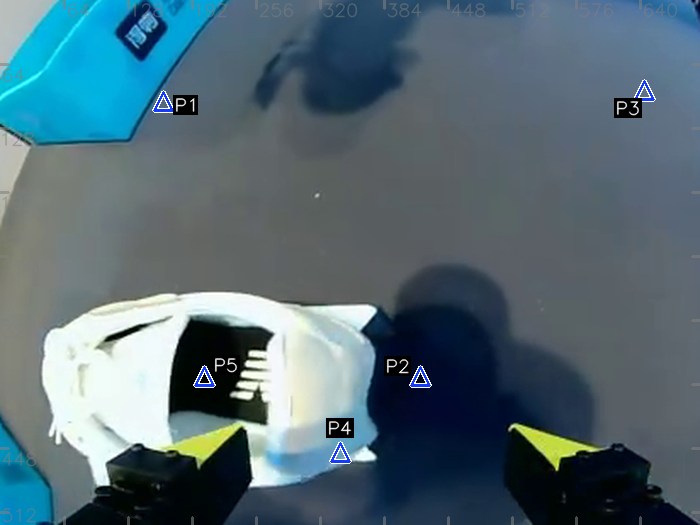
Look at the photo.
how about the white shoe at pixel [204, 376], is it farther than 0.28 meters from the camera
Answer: Nope.
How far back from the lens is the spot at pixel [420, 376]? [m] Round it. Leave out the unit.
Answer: 0.21
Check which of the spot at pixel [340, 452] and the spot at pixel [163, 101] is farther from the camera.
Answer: spot at pixel [163, 101]
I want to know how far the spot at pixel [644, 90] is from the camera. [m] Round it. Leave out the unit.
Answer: 0.22
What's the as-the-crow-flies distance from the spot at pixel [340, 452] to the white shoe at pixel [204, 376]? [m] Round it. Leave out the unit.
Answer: 0.11
